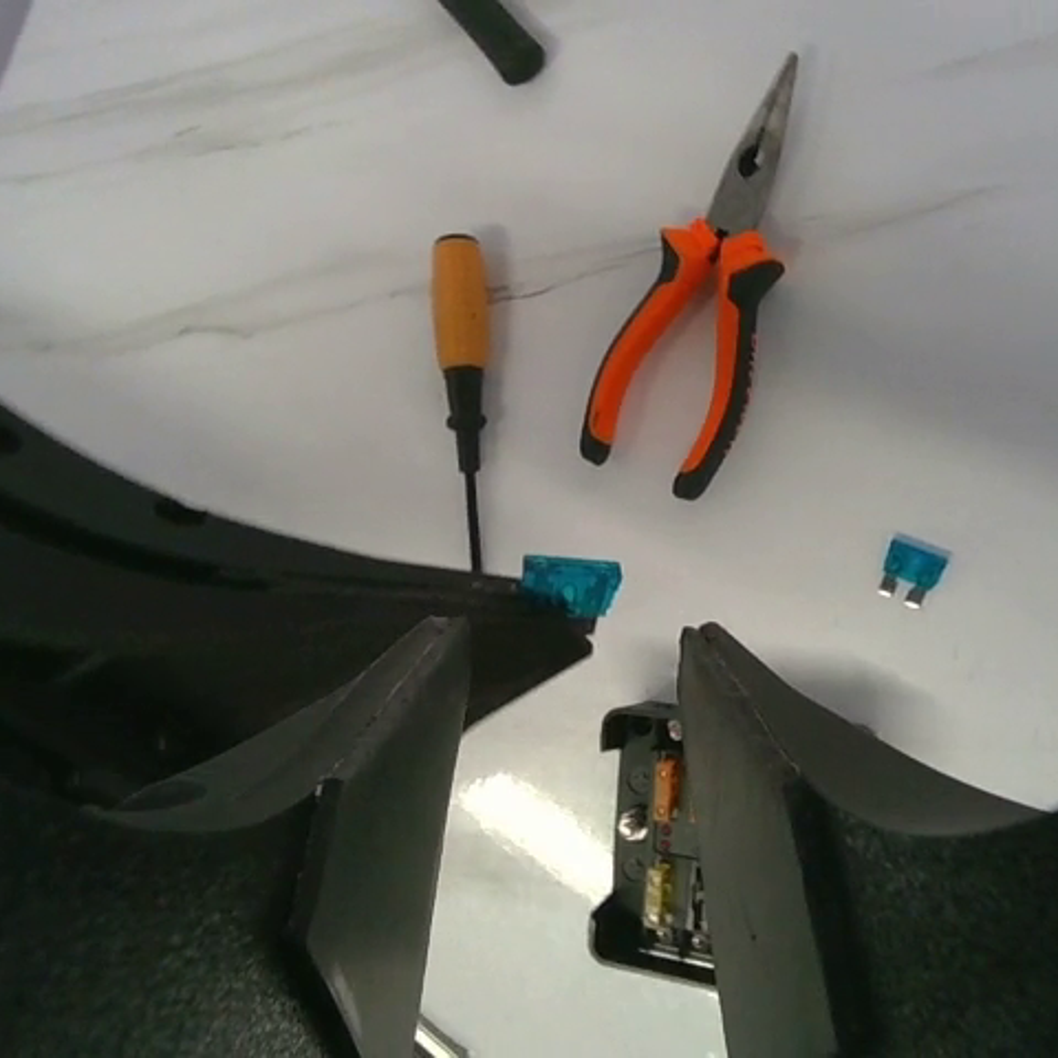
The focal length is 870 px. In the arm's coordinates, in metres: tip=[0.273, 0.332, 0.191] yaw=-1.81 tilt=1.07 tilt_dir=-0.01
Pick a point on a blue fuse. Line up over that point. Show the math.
Blue fuse: at (585, 585)
Where the gripper would land: (765, 650)
Offset right in the image ≈ -0.003 m
Offset up in the image ≈ 0.012 m
Image right, in the arm's axes = (cos(yaw), sin(yaw)) = (cos(-1.81), sin(-1.81)) = (-0.237, -0.972)
Image up, in the arm's axes = (-sin(yaw), cos(yaw)) = (0.972, -0.237)
Move = offset right × image right + offset up × image up = -0.003 × (-0.237, -0.972) + 0.012 × (0.972, -0.237) = (0.012, 0.000) m
New position = tip + move = (0.273, 0.332) + (0.012, 0.000) = (0.285, 0.332) m
Length of the move = √(0.012² + 0.000²) = 0.012 m
Lined up before the move (within 0.02 m)? 0.012 < 0.02, so yes
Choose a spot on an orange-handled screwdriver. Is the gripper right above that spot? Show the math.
Orange-handled screwdriver: at (457, 276)
Where the gripper would land: (765, 650)
Offset right in the image ≈ -0.115 m
Offset up in the image ≈ 0.151 m
Image right, in the arm's axes = (cos(yaw), sin(yaw)) = (cos(-1.81), sin(-1.81)) = (-0.237, -0.972)
Image up, in the arm's axes = (-sin(yaw), cos(yaw)) = (0.972, -0.237)
Move = offset right × image right + offset up × image up = -0.115 × (-0.237, -0.972) + 0.151 × (0.972, -0.237) = (0.174, 0.076) m
New position = tip + move = (0.273, 0.332) + (0.174, 0.076) = (0.447, 0.408) m
Length of the move = √(0.174² + 0.076²) = 0.190 m
Lined up (within 0.02 m)? 0.190 ≥ 0.02, so no
